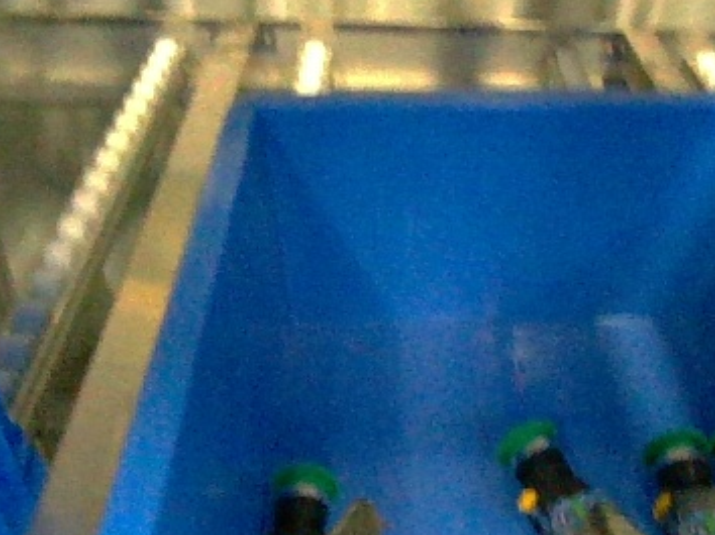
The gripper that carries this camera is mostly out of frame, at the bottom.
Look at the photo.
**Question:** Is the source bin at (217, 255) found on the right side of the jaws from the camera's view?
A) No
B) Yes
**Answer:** A

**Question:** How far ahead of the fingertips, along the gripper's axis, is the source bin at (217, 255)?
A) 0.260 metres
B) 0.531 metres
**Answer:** A

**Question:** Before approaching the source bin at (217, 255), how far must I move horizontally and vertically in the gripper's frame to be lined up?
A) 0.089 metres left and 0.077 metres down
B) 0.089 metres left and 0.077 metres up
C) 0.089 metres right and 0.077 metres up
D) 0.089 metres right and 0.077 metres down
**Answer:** A

